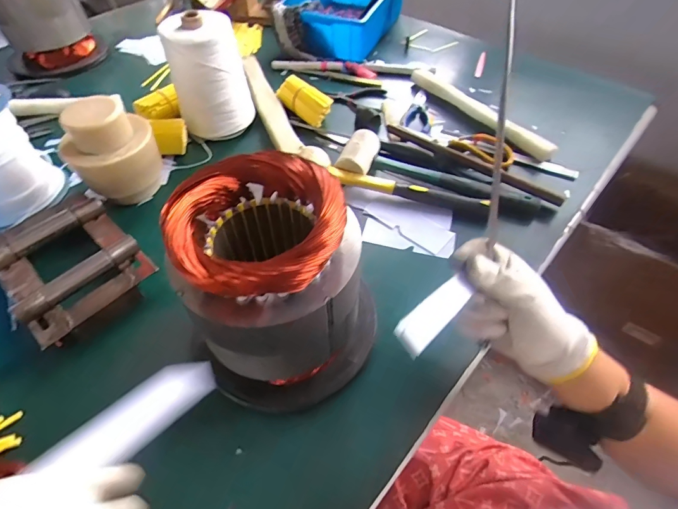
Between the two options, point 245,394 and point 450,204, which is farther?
point 450,204

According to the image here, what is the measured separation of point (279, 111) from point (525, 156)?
41.4 cm

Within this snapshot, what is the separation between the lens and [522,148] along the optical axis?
2.026 feet

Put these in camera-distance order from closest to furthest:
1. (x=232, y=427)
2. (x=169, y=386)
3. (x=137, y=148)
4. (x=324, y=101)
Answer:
(x=169, y=386)
(x=232, y=427)
(x=137, y=148)
(x=324, y=101)

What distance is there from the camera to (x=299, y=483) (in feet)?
1.117

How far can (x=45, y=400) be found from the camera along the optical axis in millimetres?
384

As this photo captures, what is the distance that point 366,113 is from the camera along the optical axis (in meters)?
0.666

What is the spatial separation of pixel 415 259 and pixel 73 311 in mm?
393

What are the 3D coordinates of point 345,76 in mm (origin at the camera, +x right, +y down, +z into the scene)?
(12, -358, 772)

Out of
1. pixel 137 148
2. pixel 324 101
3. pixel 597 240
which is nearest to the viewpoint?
pixel 137 148

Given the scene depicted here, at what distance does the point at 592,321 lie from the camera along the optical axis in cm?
106.5

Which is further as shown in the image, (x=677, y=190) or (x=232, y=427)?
(x=677, y=190)

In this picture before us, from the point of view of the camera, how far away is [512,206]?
0.528 meters

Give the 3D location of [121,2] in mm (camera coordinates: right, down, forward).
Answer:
(-1262, -1456, 2216)

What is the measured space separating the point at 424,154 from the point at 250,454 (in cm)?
45.8

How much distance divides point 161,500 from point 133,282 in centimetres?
22.8

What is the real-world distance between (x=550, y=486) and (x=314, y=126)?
1.974 ft

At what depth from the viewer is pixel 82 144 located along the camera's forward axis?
0.482m

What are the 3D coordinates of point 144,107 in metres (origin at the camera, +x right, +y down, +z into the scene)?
(-0.326, -0.245, 0.641)

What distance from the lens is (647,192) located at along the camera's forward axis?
3.649 feet

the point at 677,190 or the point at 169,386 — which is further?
the point at 677,190

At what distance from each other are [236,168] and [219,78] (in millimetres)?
335

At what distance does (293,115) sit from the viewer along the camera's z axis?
67.4 cm
